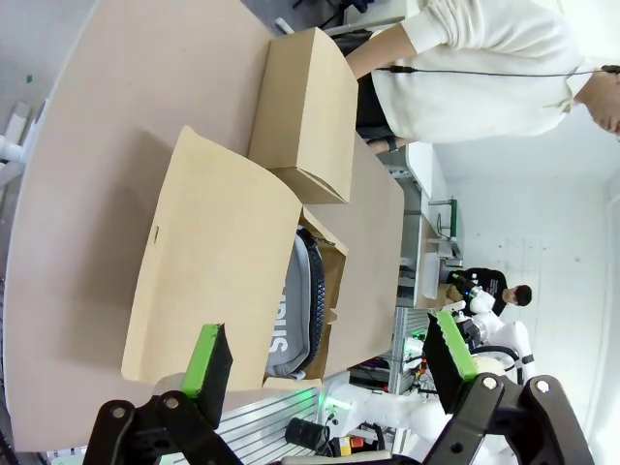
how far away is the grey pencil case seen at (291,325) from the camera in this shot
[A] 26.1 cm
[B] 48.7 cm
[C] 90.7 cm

[B] 48.7 cm

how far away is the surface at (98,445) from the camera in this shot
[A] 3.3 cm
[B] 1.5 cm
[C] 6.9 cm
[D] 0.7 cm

[C] 6.9 cm

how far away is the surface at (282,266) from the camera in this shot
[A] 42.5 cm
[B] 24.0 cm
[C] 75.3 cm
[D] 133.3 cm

[A] 42.5 cm

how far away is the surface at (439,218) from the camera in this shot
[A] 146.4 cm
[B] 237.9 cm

[B] 237.9 cm

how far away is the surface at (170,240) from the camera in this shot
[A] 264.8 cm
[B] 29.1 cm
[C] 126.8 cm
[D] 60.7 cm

[B] 29.1 cm

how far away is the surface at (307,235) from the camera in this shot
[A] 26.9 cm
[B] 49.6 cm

[B] 49.6 cm

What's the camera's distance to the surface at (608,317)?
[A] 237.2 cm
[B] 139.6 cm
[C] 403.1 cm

[A] 237.2 cm

